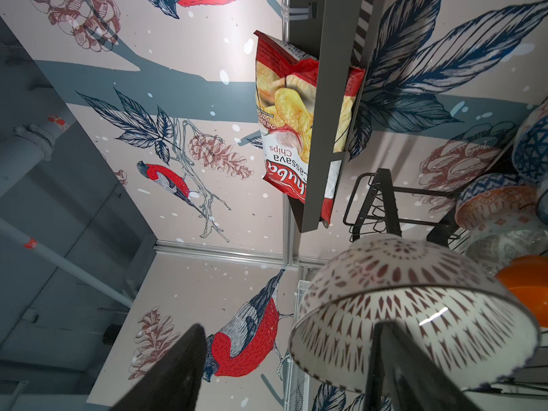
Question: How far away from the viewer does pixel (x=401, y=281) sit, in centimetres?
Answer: 8.2 cm or so.

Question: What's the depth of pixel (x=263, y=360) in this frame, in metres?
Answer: About 0.738 m.

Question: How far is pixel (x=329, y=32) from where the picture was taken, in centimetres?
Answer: It's about 21.4 cm away.

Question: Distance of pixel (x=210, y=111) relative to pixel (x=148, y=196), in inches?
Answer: I'd say 15.8 in.

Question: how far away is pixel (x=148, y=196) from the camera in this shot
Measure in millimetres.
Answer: It's 772 mm away.

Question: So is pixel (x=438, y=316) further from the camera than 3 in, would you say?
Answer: Yes

